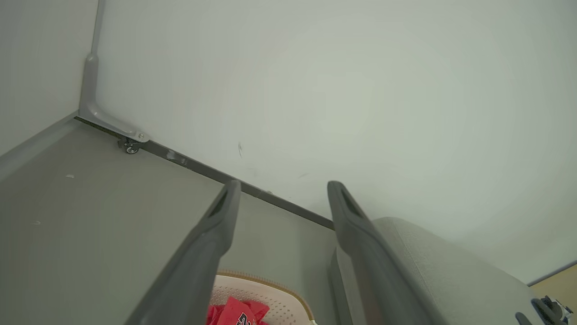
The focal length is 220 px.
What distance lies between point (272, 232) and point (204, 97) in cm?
54.5

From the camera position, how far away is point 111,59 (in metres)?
0.624

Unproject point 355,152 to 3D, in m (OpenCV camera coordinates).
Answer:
(0.255, -0.075, 0.829)

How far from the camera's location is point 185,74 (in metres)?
0.661

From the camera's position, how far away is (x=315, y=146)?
81.2cm

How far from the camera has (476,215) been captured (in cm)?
103.2

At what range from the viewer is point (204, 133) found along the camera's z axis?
772 millimetres

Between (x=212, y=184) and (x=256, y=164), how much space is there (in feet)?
0.630

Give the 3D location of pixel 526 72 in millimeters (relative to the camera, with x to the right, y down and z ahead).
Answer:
(770, -324, 654)

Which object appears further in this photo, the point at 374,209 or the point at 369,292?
the point at 374,209

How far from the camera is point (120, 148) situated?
2.384ft

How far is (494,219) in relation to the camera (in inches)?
41.46

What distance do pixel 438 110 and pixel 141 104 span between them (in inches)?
39.33

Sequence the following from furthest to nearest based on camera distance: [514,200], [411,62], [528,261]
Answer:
1. [528,261]
2. [514,200]
3. [411,62]

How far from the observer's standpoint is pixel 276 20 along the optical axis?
0.596 m

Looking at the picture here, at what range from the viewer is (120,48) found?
61.2cm

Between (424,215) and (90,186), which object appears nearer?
(90,186)

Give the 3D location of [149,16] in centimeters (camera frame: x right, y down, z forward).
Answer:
(-38.3, -43.0, 57.7)

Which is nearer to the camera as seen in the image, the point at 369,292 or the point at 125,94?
the point at 369,292

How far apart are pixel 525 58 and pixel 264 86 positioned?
82.6cm

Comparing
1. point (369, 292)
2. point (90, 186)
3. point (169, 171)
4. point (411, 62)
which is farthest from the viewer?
point (169, 171)

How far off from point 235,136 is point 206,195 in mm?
243

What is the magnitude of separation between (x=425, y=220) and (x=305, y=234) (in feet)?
1.973
